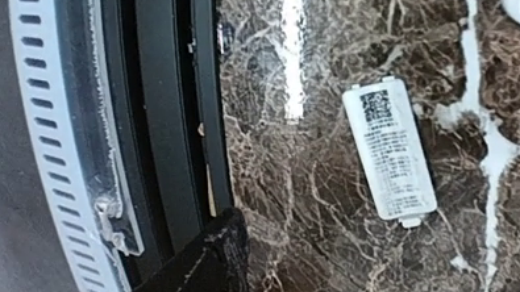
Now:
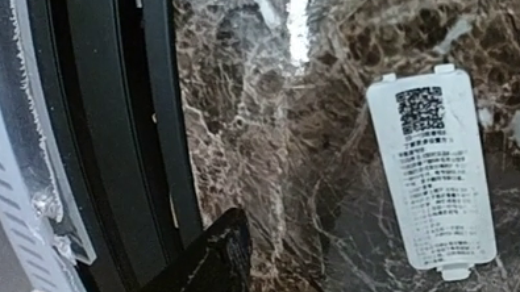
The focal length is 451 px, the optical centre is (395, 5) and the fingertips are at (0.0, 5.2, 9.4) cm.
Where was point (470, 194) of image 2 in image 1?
[412, 160]
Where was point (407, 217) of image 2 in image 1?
[374, 180]
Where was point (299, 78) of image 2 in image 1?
[300, 91]
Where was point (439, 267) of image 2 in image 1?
[399, 218]
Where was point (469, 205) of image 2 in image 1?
[413, 169]
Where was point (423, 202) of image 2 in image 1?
[383, 168]
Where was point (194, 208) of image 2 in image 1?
[228, 192]
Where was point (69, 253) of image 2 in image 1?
[123, 246]
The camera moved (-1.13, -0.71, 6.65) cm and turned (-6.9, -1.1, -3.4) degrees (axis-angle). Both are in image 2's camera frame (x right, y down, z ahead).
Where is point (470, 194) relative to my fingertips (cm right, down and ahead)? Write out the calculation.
Same point in image 1: (412, 160)
Lens distortion: significant, but it mostly cancels in the depth
Corrected for the turn = (412, 160) rotated by (6.9, 1.1, 3.4) degrees = (413, 102)
Parallax in y = 102 − 194 = -92 px
Pixels from centre = 102 − 5 = 97 px
Depth = (focal length × move down − pixels from centre × move ahead) / parallax = (451 × (-0.71) − 97 × 6.65) / (-92) = (-320.21 − 645.05) / (-92) = -965.26 / (-92) = 10.5 cm
Right of the camera ≈ 1.9 cm
Down from the camera ≈ 4.7 cm
From the fingertips = (right, down, depth) − fingertips = (1.9, 4.7, 10.5) − (0.0, 5.2, 9.4) = (1.9, -0.5, 1.1) cm
Is that point where the fingertips would close? maybe
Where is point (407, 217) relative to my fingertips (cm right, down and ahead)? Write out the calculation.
Same point in image 1: (374, 180)
Lens distortion: significant, but it mostly cancels in the depth
Corrected for the turn = (374, 180) rotated by (6.9, 1.1, 3.4) degrees = (375, 119)
Parallax in y = 119 − 217 = -98 px
Pixels from centre = 119 − 5 = 114 px
Depth = (focal length × move down − pixels from centre × move ahead) / parallax = (451 × (-0.71) − 114 × 6.65) / (-98) = (-320.21 − 758.1) / (-98) = -1078.31 / (-98) = 11.0 cm
Right of the camera ≈ 0.3 cm
Down from the camera ≈ 5.6 cm
From the fingertips = (right, down, depth) − fingertips = (0.3, 5.6, 11.0) − (0.0, 5.2, 9.4) = (0.3, 0.4, 1.6) cm
Is that point where the fingertips would close? maybe
